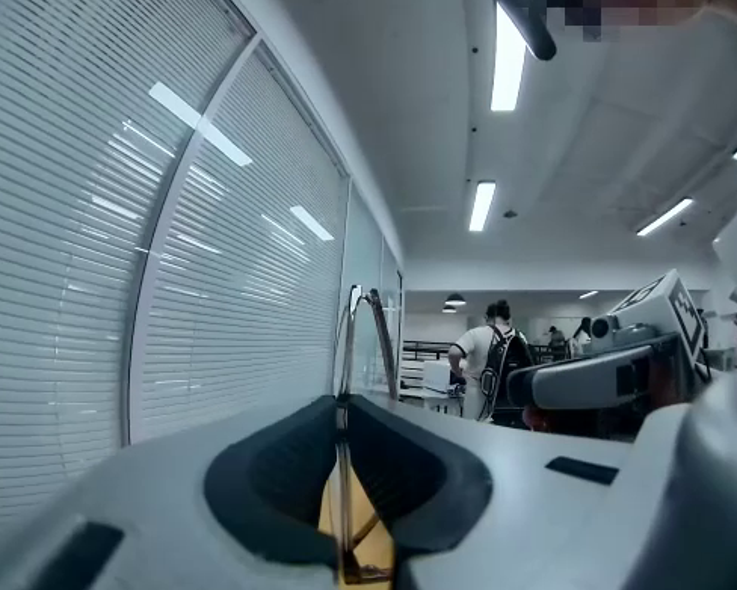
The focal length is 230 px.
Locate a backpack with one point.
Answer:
[497,361]

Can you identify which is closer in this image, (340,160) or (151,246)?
(151,246)

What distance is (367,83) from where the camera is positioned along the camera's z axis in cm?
168.4

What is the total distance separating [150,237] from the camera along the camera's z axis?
1.203 ft

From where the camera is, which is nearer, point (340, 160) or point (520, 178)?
point (340, 160)

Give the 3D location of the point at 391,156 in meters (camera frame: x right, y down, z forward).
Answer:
(0.338, -1.788, 2.669)

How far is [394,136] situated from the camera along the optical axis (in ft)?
7.718

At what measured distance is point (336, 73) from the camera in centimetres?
120.8

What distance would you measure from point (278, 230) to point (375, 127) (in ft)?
6.858

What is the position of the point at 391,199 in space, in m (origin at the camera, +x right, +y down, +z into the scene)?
(0.342, -1.312, 3.014)

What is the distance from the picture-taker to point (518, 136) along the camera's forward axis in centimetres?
222.7

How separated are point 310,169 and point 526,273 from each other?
421.4 centimetres

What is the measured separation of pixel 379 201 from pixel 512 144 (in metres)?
1.948

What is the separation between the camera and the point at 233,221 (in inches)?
24.06

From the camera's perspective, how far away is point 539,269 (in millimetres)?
3741

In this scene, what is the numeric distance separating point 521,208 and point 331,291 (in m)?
3.907

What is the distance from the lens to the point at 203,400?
0.512 meters

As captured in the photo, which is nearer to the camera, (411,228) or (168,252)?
(168,252)
